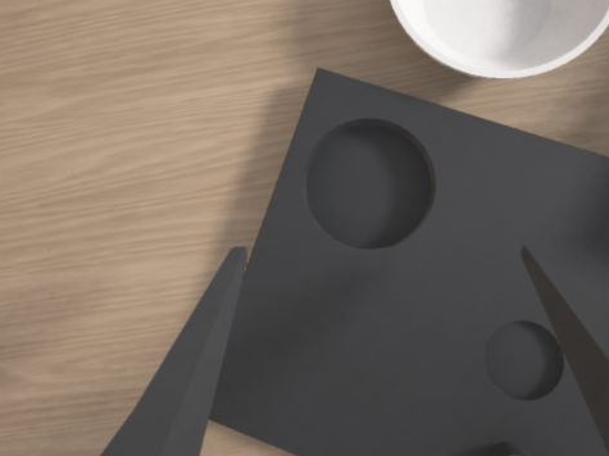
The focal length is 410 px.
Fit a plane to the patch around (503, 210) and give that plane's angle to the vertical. about 90 deg
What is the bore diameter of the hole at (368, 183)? about 0.049 m
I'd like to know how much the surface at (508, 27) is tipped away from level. about 0 deg
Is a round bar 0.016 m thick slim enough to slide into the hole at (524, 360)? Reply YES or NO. YES
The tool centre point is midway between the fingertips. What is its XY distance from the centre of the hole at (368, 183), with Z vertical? about 0.023 m
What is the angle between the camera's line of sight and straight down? about 9 deg
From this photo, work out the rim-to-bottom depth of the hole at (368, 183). about 0.010 m
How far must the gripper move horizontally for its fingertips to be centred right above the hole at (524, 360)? about 0.062 m
